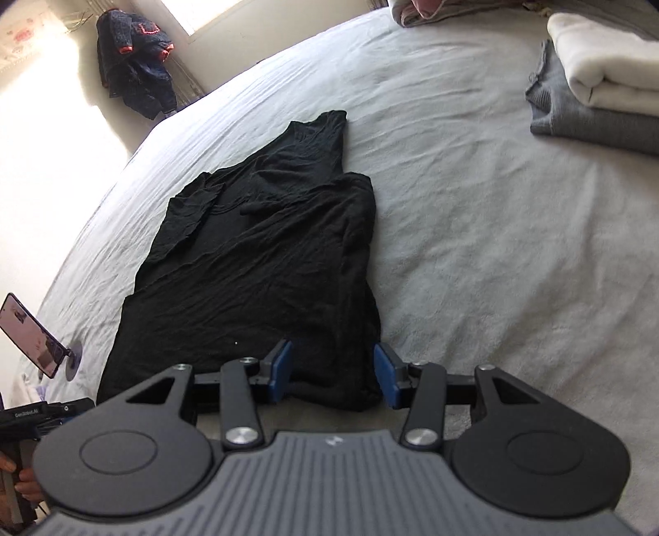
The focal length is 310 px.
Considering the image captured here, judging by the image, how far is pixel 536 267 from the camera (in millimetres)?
158

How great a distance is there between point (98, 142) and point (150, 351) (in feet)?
7.74

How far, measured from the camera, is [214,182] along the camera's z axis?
45.7 cm

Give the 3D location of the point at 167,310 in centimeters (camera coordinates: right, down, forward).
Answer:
(-18.5, 4.1, 30.8)

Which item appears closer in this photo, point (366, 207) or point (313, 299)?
point (313, 299)

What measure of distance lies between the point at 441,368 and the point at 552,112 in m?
0.26

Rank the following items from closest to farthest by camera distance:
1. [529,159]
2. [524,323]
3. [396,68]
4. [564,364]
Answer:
[564,364], [524,323], [529,159], [396,68]

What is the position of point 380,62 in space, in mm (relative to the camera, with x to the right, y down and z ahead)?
(93, -403, 477)

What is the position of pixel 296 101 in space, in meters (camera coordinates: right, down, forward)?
(-0.069, -0.341, 0.535)

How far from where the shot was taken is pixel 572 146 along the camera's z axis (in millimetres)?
190

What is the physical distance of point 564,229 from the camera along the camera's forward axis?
0.16m

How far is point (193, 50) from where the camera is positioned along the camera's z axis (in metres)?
1.90

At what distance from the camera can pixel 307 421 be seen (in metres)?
0.17

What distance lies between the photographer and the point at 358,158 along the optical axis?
1.048 feet

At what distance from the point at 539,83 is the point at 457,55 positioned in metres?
0.21

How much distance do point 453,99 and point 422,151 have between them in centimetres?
10.7

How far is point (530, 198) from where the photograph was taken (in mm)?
188

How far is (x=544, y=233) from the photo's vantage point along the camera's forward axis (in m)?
0.17

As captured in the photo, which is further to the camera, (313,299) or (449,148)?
(449,148)

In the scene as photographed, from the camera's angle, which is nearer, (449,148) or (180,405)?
(180,405)

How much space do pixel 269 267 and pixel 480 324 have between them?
17.3 cm

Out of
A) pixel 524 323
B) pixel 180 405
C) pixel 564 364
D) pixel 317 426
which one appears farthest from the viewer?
pixel 317 426

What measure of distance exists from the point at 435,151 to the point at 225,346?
0.26m
